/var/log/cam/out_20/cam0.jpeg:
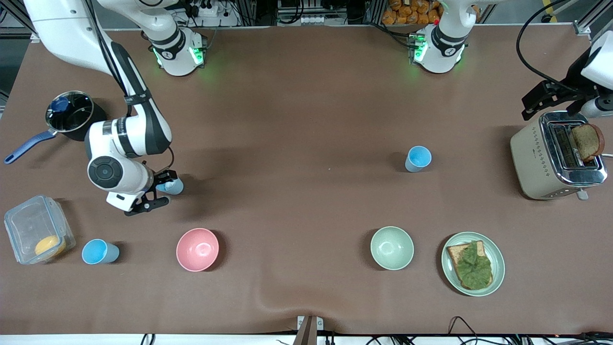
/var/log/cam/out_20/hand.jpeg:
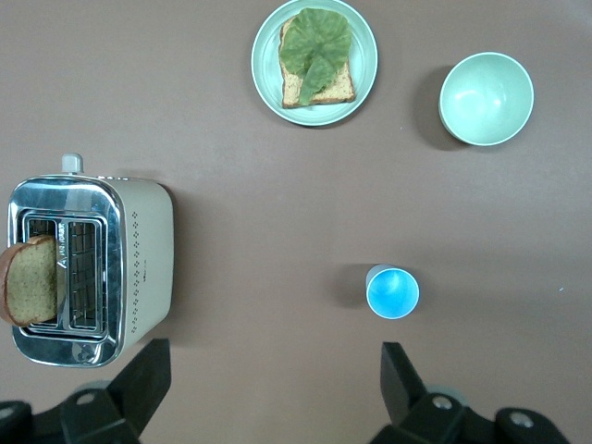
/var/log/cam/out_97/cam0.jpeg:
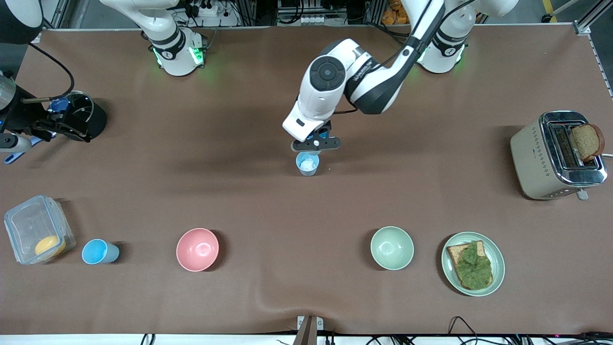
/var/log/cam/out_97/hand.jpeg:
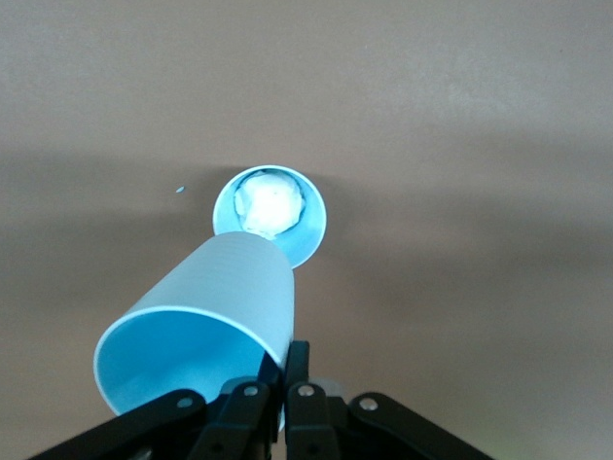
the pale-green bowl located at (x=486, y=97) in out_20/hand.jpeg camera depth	22 inches
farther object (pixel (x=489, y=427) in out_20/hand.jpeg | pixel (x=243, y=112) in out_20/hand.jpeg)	pixel (x=243, y=112) in out_20/hand.jpeg
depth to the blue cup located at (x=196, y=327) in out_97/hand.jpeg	7 inches
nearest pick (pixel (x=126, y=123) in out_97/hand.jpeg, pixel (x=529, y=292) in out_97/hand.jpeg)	pixel (x=126, y=123) in out_97/hand.jpeg
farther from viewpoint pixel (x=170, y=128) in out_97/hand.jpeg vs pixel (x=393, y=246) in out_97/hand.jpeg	pixel (x=393, y=246) in out_97/hand.jpeg
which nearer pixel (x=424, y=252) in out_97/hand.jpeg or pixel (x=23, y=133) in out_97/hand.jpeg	pixel (x=23, y=133) in out_97/hand.jpeg
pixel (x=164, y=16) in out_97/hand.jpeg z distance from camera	11 inches
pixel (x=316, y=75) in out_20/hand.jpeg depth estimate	22 inches
